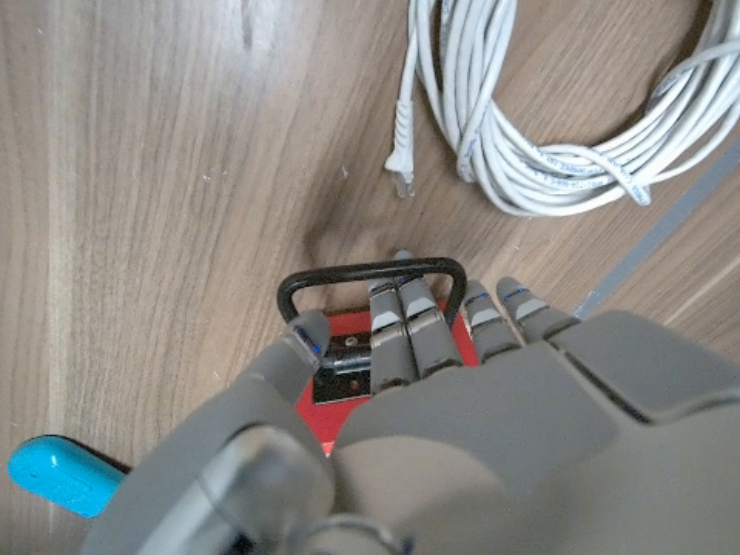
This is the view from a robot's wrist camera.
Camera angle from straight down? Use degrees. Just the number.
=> 37
